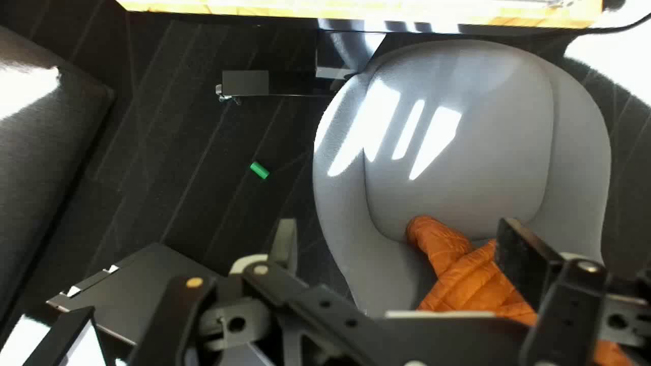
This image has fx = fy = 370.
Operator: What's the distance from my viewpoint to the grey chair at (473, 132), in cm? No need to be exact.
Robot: The estimated depth of the grey chair at (473, 132) from the camera is 87 cm.
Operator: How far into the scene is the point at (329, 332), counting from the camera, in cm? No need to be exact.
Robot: The point at (329, 332) lies at roughly 8 cm from the camera.
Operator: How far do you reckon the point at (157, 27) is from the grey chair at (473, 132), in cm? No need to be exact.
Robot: The 3D distance between the point at (157, 27) and the grey chair at (473, 132) comes to 99 cm.
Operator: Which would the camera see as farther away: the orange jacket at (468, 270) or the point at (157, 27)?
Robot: When the orange jacket at (468, 270) and the point at (157, 27) are compared by camera distance, the farther is the point at (157, 27).
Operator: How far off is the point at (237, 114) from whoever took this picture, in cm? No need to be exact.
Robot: Looking through the camera, the point at (237, 114) is about 119 cm away.
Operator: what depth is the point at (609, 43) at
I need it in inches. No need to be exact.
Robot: The range from the camera to the point at (609, 43) is 49 in.
